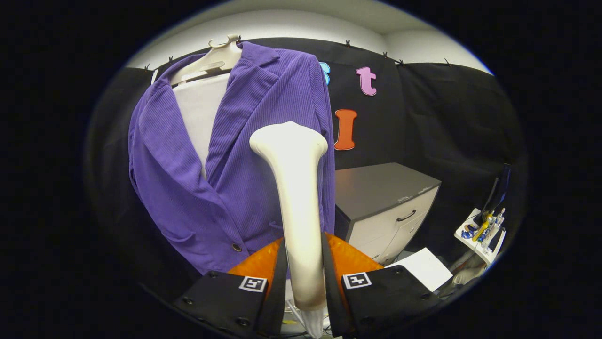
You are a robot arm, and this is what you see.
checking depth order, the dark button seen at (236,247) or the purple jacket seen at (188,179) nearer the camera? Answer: Closer: the purple jacket
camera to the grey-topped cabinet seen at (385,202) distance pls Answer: It's 39.7 centimetres away.
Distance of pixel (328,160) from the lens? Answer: Looks like 31.7 centimetres.
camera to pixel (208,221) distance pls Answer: It's 24.0 centimetres away.
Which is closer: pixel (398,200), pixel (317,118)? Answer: It's pixel (317,118).
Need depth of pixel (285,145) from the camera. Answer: That's 13.8 centimetres.
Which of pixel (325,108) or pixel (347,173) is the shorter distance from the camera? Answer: It looks like pixel (325,108) is nearer.
